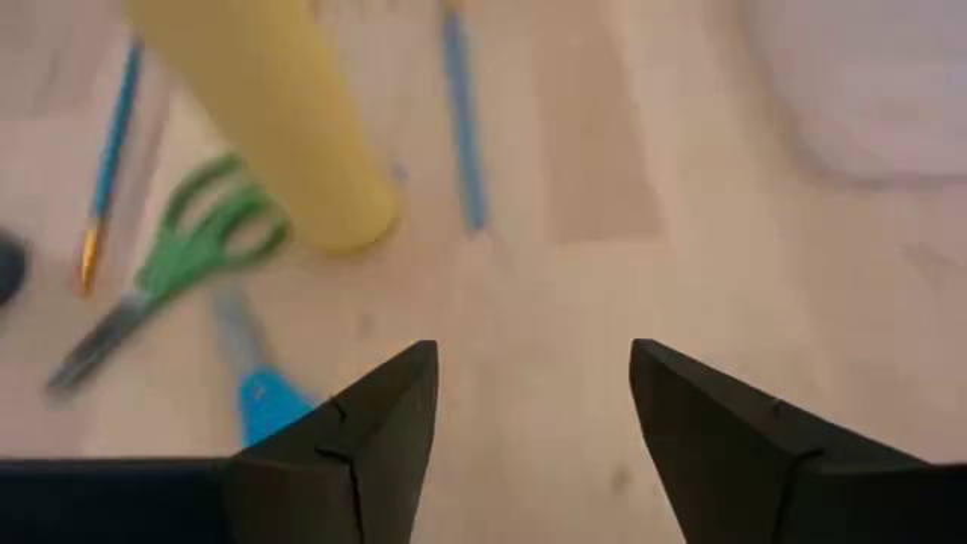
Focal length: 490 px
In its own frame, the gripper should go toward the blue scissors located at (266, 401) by 9 centimetres left and 6 centimetres down.
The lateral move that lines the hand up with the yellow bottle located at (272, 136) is 8 centimetres left.
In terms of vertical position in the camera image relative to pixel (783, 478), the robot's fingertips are further up.
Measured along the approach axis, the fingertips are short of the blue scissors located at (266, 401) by 6 centimetres.
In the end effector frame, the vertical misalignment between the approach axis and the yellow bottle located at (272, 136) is 4 centimetres up.
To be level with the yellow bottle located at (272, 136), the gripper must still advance 6 centimetres.
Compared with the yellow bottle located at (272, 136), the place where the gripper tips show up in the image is lower.
